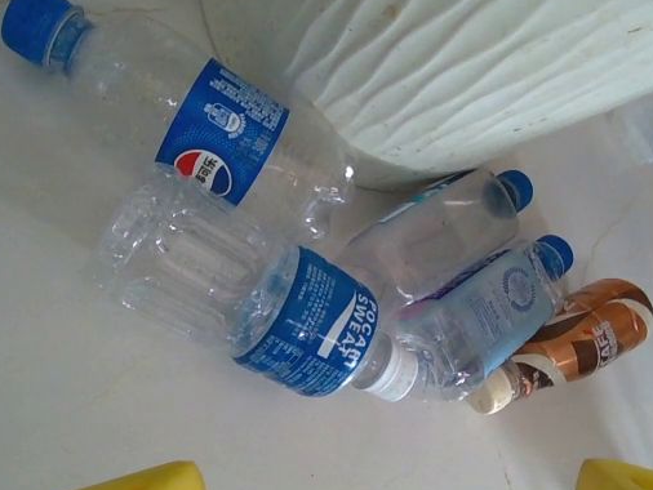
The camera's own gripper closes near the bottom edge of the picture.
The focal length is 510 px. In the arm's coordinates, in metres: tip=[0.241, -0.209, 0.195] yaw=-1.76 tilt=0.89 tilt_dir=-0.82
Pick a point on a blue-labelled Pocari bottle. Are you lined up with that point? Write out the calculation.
Blue-labelled Pocari bottle: pixel (271, 306)
Spot straight below the gripper: (163, 446)
Gap right in the image: about 0.024 m
Gap up in the image: about 0.059 m
Image right, in the arm's axes = (cos(yaw), sin(yaw)) = (cos(-1.76), sin(-1.76)) = (-0.188, -0.982)
Image up, in the arm's axes = (-sin(yaw), cos(yaw)) = (0.982, -0.188)
Move = gap right * image right + gap up * image up = 0.024 * (-0.188, -0.982) + 0.059 * (0.982, -0.188) = (0.053, -0.035) m
New position = tip + move = (0.241, -0.209) + (0.053, -0.035) = (0.294, -0.244) m
Length of the move = sqrt(0.053^2 + (-0.035)^2) = 0.064 m
Lined up (within 0.02 m)? 0.064 >= 0.02, so no
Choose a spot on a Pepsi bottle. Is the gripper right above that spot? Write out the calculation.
Pepsi bottle: pixel (214, 133)
Spot straight below the gripper: (163, 446)
Gap right in the image: about -0.004 m
Gap up in the image: about 0.133 m
Image right, in the arm's axes = (cos(yaw), sin(yaw)) = (cos(-1.76), sin(-1.76)) = (-0.188, -0.982)
Image up, in the arm's axes = (-sin(yaw), cos(yaw)) = (0.982, -0.188)
Move = gap right * image right + gap up * image up = -0.004 * (-0.188, -0.982) + 0.133 * (0.982, -0.188) = (0.131, -0.021) m
New position = tip + move = (0.241, -0.209) + (0.131, -0.021) = (0.372, -0.230) m
Length of the move = sqrt(0.131^2 + (-0.021)^2) = 0.133 m
Lined up (within 0.02 m)? 0.133 >= 0.02, so no
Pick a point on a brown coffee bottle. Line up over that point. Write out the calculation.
Brown coffee bottle: pixel (574, 335)
Spot straight below the gripper: (163, 446)
Gap right in the image: about 0.248 m
Gap up in the image: about 0.066 m
Image right, in the arm's axes = (cos(yaw), sin(yaw)) = (cos(-1.76), sin(-1.76)) = (-0.188, -0.982)
Image up, in the arm's axes = (-sin(yaw), cos(yaw)) = (0.982, -0.188)
Move = gap right * image right + gap up * image up = 0.248 * (-0.188, -0.982) + 0.066 * (0.982, -0.188) = (0.018, -0.256) m
New position = tip + move = (0.241, -0.209) + (0.018, -0.256) = (0.259, -0.465) m
Length of the move = sqrt(0.018^2 + (-0.256)^2) = 0.257 m
Lined up before moving (within 0.02 m)? 0.257 >= 0.02, so no
